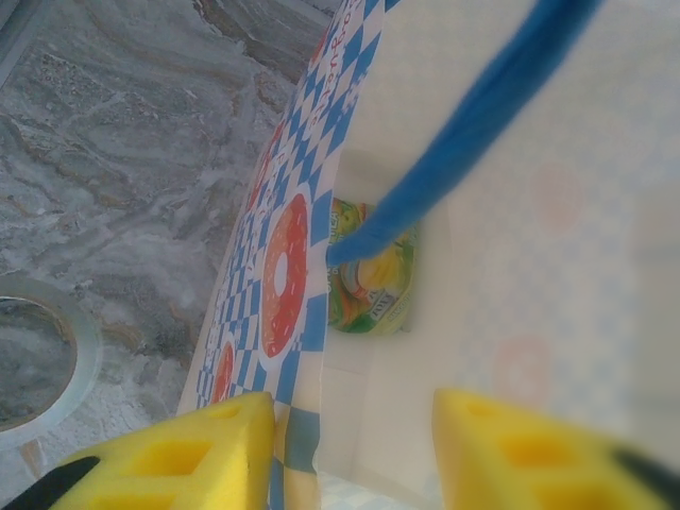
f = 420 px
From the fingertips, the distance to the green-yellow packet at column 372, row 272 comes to 0.278 m.
